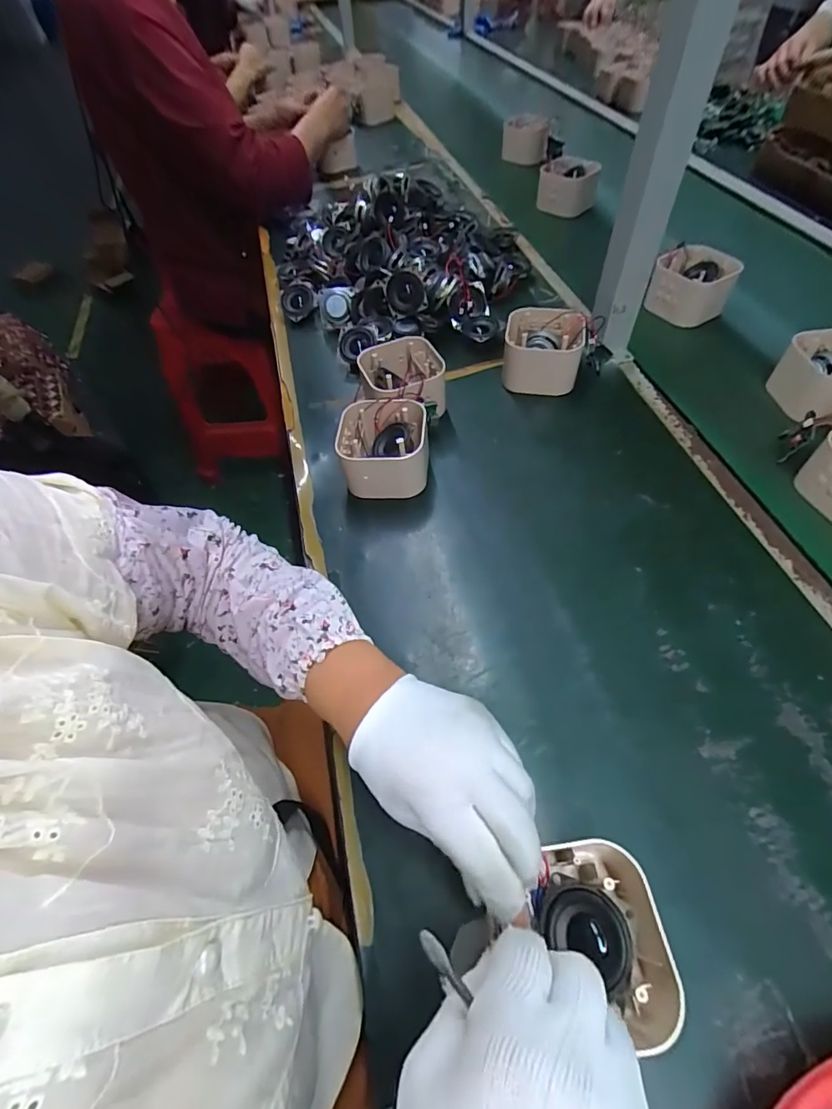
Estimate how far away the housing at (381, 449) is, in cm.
51.1
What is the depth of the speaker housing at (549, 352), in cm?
57.3
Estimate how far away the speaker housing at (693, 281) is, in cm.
65.3
